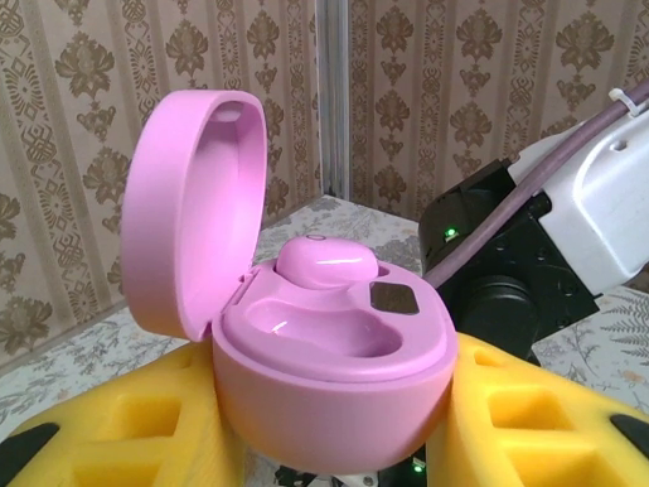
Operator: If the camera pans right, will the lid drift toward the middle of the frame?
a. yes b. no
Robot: b
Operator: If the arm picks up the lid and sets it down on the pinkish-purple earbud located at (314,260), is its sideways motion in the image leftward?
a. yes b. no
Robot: b
